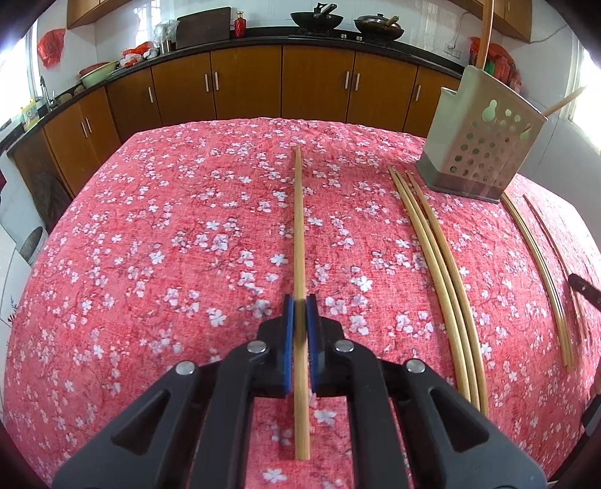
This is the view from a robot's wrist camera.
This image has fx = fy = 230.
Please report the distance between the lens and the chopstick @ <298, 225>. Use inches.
6.4 inches
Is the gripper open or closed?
The gripper is nearly closed, with its fingertips around a thin wooden stick.
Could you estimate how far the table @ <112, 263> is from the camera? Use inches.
5.4 inches
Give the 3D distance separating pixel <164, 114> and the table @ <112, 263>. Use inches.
54.8 inches
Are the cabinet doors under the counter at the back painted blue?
No, they are brown.
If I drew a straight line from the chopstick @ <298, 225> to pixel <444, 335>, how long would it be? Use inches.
5.0 inches
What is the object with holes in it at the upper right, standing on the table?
It is a light-coloured plastic utensil holder.
